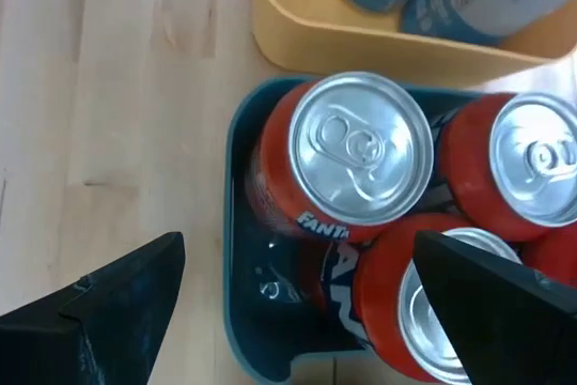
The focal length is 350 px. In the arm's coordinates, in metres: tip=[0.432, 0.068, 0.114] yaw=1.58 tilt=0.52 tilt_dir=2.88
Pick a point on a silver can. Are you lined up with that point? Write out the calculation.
Silver can: at (427, 342)
Going straight down, the gripper lands at: (263, 244)
Error right in the image: about 0.042 m
Error up in the image: about -0.031 m
Image right, in the arm's axes = (cos(yaw), sin(yaw)) = (cos(1.58), sin(1.58)) = (-0.009, 1.000)
Image up, in the arm's axes = (-sin(yaw), cos(yaw)) = (-1.000, -0.009)
Move = error right * image right + error up * image up = 0.042 * (-0.009, 1.000) + (-0.031) * (-1.000, -0.009) = (0.031, 0.042) m
Goal = tip + move = (0.432, 0.068) + (0.031, 0.042) = (0.463, 0.110) m
Distance to move = sqrt(0.031^2 + 0.042^2) = 0.052 m
Lined up (within 0.02 m)? 0.052 >= 0.02, so no
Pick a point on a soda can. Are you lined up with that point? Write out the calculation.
Soda can: at (339, 172)
Going straight down, the gripper lands at: (263, 244)
Error right in the image: about 0.011 m
Error up in the image: about 0.025 m
Image right, in the arm's axes = (cos(yaw), sin(yaw)) = (cos(1.58), sin(1.58)) = (-0.009, 1.000)
Image up, in the arm's axes = (-sin(yaw), cos(yaw)) = (-1.000, -0.009)
Move = error right * image right + error up * image up = 0.011 * (-0.009, 1.000) + 0.025 * (-1.000, -0.009) = (-0.025, 0.011) m
Goal = tip + move = (0.432, 0.068) + (-0.025, 0.011) = (0.407, 0.079) m
Distance to move = sqrt((-0.025)^2 + 0.011^2) = 0.027 m
Lined up (within 0.02 m)? 0.027 >= 0.02, so no
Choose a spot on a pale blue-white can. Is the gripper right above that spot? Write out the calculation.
Pale blue-white can: at (477, 21)
Going straight down, the gripper lands at: (263, 244)
Error right in the image: about 0.121 m
Error up in the image: about 0.134 m
Image right, in the arm's axes = (cos(yaw), sin(yaw)) = (cos(1.58), sin(1.58)) = (-0.009, 1.000)
Image up, in the arm's axes = (-sin(yaw), cos(yaw)) = (-1.000, -0.009)
Move = error right * image right + error up * image up = 0.121 * (-0.009, 1.000) + 0.134 * (-1.000, -0.009) = (-0.135, 0.120) m
Goal = tip + move = (0.432, 0.068) + (-0.135, 0.120) = (0.297, 0.188) m
Distance to move = sqrt((-0.135)^2 + 0.120^2) = 0.181 m
Lined up (within 0.02 m)? 0.181 >= 0.02, so no
